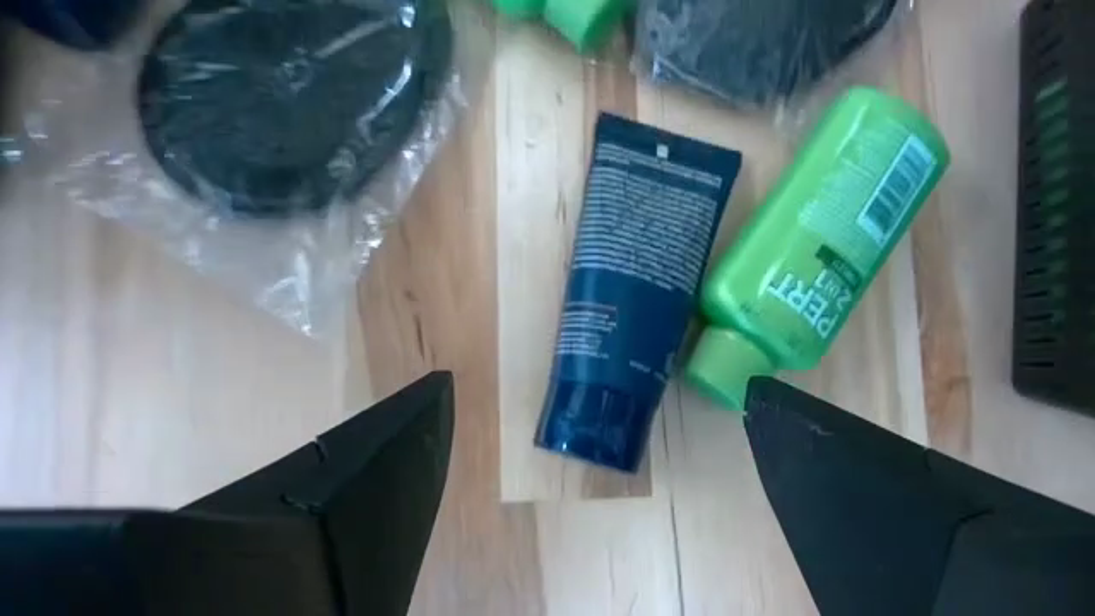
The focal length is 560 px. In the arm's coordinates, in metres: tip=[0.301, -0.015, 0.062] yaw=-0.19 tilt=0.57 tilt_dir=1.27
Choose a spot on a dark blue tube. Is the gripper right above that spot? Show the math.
Dark blue tube: pixel (625, 308)
Where the gripper would land: (584, 414)
Error right in the image ≈ 0.010 m
Error up in the image ≈ 0.026 m
Image right, in the arm's axes = (cos(yaw), sin(yaw)) = (cos(-0.19), sin(-0.19)) = (0.982, -0.189)
Image up, in the arm's axes = (-sin(yaw), cos(yaw)) = (0.189, 0.982)
Move = error right × image right + error up × image up = 0.010 × (0.982, -0.189) + 0.026 × (0.189, 0.982) = (0.015, 0.024) m
New position = tip + move = (0.301, -0.015) + (0.015, 0.024) = (0.316, 0.009) m
Distance to move = √(0.015² + 0.024²) = 0.028 m
Lined up (within 0.02 m)? 0.028 ≥ 0.02, so no
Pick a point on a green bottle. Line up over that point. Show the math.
Green bottle: pixel (822, 240)
Where the gripper would land: (584, 414)
Error right in the image ≈ 0.063 m
Error up in the image ≈ 0.045 m
Image right, in the arm's axes = (cos(yaw), sin(yaw)) = (cos(-0.19), sin(-0.19)) = (0.982, -0.189)
Image up, in the arm's axes = (-sin(yaw), cos(yaw)) = (0.189, 0.982)
Move = error right × image right + error up × image up = 0.063 × (0.982, -0.189) + 0.045 × (0.189, 0.982) = (0.070, 0.032) m
New position = tip + move = (0.301, -0.015) + (0.070, 0.032) = (0.371, 0.017) m
Distance to move = √(0.070² + 0.032²) = 0.077 m
Already lined up (within 0.02 m)? 0.077 ≥ 0.02, so no
